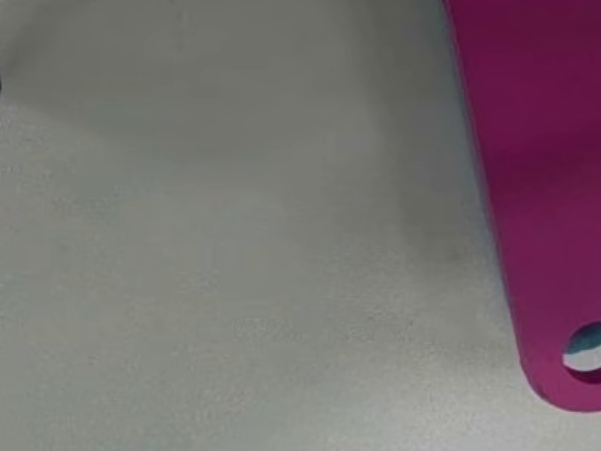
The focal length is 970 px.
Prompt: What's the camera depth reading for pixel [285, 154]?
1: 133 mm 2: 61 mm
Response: 1: 133 mm

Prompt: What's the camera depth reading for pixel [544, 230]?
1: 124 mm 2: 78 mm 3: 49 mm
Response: 1: 124 mm

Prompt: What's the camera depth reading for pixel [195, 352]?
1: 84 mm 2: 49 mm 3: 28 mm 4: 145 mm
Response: 4: 145 mm

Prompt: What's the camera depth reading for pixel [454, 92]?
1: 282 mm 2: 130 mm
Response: 2: 130 mm

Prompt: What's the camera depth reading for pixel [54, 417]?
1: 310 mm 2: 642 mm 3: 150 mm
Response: 3: 150 mm

